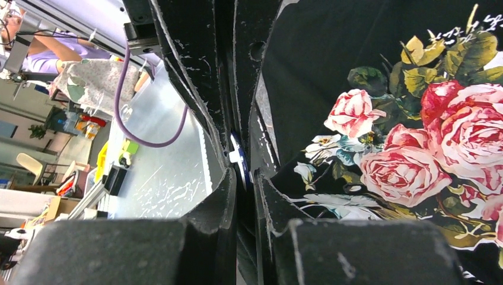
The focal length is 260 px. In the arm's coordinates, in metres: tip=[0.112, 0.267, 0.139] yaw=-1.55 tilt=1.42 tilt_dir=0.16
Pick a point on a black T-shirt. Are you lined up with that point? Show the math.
Black T-shirt: at (400, 160)
Where the gripper would land if lowered vertically: (341, 208)
Error right in the picture: about 0.057 m
Error up in the picture: about 0.034 m
Picture right, in the arm's axes = (cos(yaw), sin(yaw)) = (cos(-1.55), sin(-1.55)) = (0.021, -1.000)
Picture up, in the arm's axes = (-sin(yaw), cos(yaw)) = (1.000, 0.021)
Move = error right * picture right + error up * picture up = 0.057 * (0.021, -1.000) + 0.034 * (1.000, 0.021) = (0.035, -0.056) m
New position = tip + move = (0.112, 0.267) + (0.035, -0.056) = (0.147, 0.211) m
Distance to move = sqrt(0.035^2 + (-0.056)^2) = 0.066 m
Lined up (within 0.02 m)? 0.066 >= 0.02, so no
